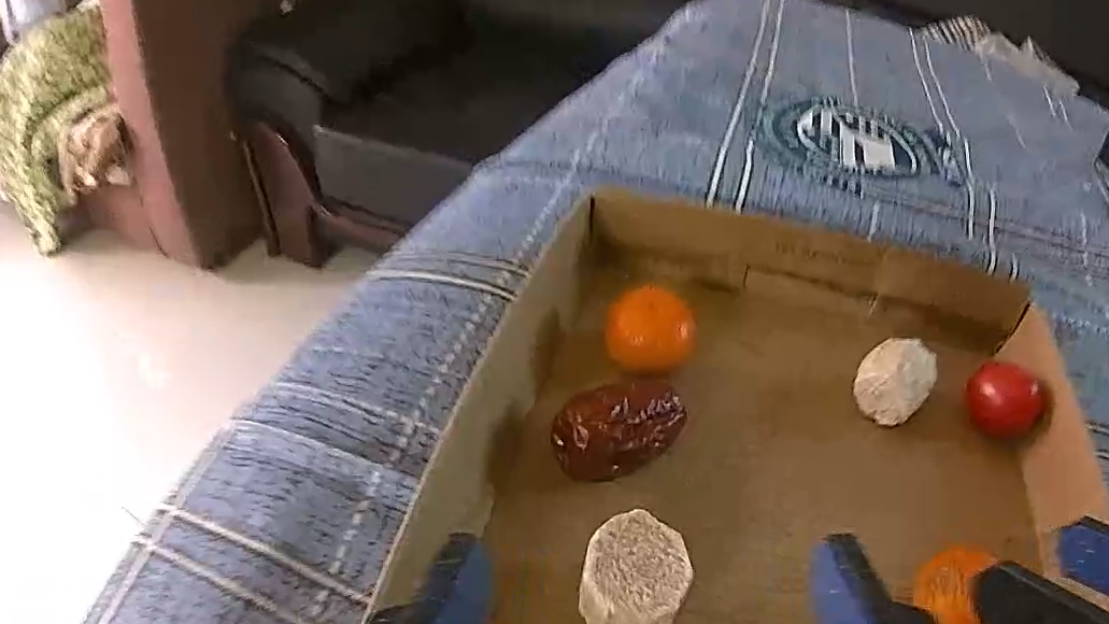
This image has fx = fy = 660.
Prompt: The dark brown fruit seen at (610, 431) stays where it is. Does the red fruit seen at (1005, 398) need to be moved left or right to reach it? Return JSON.
Response: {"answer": "left"}

Prompt: From the camera's viewpoint, does the red fruit seen at (1005, 398) sit closer or farther than the blue plaid cloth seen at (771, 102)? Return JSON.
Response: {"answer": "closer"}

Prompt: To get the blue plaid cloth seen at (771, 102) to the dark brown fruit seen at (610, 431), which way does it have to go in the frame: down or up? Return JSON.
Response: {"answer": "down"}

Prompt: Across the image, toward the blue plaid cloth seen at (771, 102), which way does the red fruit seen at (1005, 398) need to go? Left or right? Return JSON.
Response: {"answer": "left"}

